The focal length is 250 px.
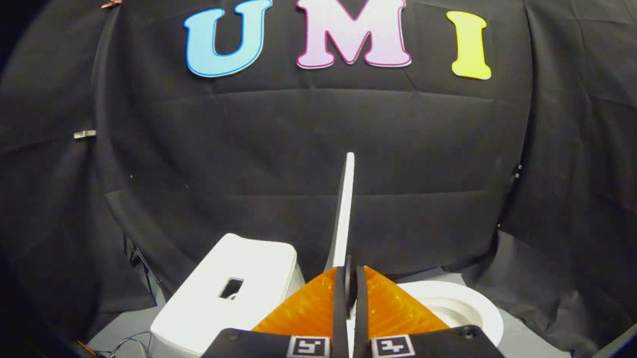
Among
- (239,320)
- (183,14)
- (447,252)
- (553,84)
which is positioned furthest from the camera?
(447,252)

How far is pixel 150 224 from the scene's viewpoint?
0.997 m

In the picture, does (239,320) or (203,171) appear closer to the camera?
(239,320)

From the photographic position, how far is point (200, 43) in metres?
0.686

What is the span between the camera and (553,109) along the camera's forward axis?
567 mm

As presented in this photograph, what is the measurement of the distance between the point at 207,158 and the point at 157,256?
2.594 ft

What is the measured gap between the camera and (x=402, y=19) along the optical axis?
62.6 centimetres

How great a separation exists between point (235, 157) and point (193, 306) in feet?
2.035

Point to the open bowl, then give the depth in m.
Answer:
[456, 309], 0.506 m

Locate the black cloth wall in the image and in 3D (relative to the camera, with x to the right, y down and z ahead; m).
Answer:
[315, 138], at (-0.012, -0.155, 0.808)

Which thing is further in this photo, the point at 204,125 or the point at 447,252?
the point at 447,252

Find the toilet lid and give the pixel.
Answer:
[346,214]

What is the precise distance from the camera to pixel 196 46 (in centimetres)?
69.0

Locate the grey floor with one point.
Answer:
[528,356]

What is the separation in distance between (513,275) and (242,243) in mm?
1235

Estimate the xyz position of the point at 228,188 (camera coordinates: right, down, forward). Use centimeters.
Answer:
(-34.6, 4.5, 89.7)

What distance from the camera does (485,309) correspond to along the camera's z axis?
0.431 metres

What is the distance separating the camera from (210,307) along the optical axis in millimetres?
345

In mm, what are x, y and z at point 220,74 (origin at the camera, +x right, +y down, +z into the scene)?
(-354, -402, 734)

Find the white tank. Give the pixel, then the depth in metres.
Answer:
(223, 302), 0.368 metres

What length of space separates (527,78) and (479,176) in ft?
1.752

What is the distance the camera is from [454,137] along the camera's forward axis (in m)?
0.772
